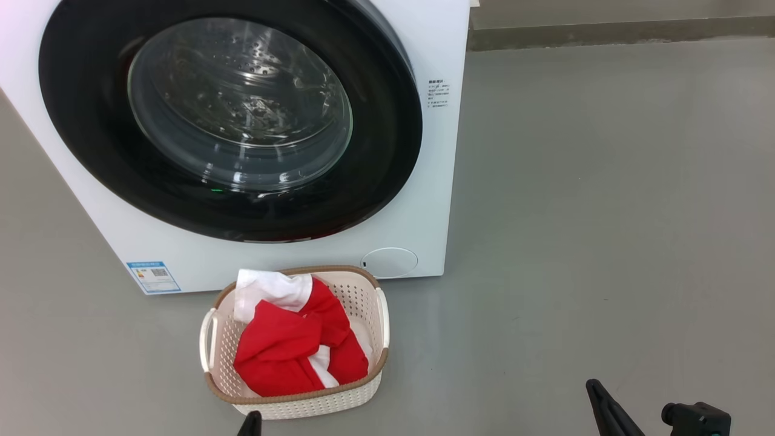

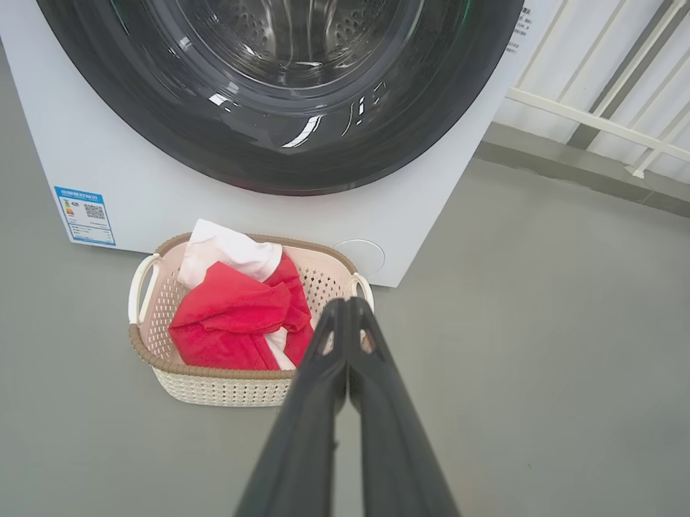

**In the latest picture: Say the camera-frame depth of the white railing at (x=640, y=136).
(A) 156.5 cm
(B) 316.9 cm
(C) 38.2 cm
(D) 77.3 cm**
A

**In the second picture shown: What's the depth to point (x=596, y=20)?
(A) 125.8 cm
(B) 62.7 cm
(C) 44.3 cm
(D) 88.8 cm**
A

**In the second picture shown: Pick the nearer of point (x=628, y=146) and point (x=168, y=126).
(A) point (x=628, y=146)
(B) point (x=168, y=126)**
B

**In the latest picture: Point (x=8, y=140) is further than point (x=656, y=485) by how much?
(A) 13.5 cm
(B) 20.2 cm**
B

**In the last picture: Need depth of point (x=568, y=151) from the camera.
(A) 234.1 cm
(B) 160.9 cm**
B

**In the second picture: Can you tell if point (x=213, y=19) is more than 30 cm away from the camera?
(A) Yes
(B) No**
A

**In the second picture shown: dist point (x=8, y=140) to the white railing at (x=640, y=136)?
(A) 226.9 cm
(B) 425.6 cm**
A

